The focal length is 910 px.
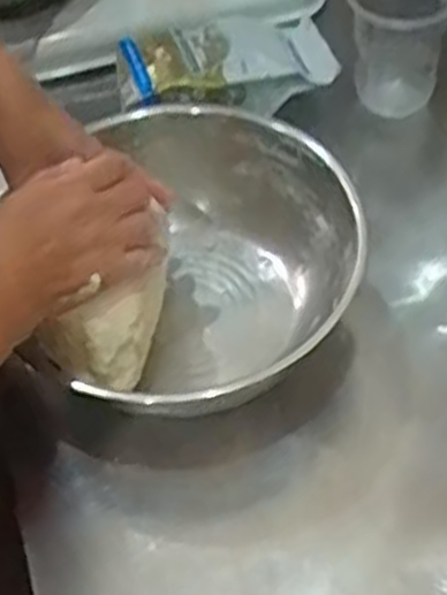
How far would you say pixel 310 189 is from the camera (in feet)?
2.48

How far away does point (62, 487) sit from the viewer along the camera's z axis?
25.01 inches

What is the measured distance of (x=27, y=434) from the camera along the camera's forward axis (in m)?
0.66

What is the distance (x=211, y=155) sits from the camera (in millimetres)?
787

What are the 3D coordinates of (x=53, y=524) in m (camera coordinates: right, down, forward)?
(-0.117, 0.156, 0.616)

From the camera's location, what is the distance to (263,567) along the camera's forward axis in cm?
59.9

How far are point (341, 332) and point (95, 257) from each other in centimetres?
24.1

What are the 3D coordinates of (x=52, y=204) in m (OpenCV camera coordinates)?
(-0.107, -0.057, 0.593)

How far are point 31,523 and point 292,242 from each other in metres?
0.32

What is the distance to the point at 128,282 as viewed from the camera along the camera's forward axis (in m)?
0.63

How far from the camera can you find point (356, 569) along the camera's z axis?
58.9 centimetres

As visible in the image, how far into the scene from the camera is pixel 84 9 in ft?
3.19

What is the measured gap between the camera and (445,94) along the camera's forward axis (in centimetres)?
87.6

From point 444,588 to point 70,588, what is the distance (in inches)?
9.73

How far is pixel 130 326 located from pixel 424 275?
0.34 metres

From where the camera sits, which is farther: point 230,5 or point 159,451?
point 230,5

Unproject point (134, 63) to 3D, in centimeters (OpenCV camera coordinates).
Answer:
(-7.8, -20.1, 84.3)

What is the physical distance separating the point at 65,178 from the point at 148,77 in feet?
0.83

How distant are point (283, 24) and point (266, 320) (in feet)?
1.16
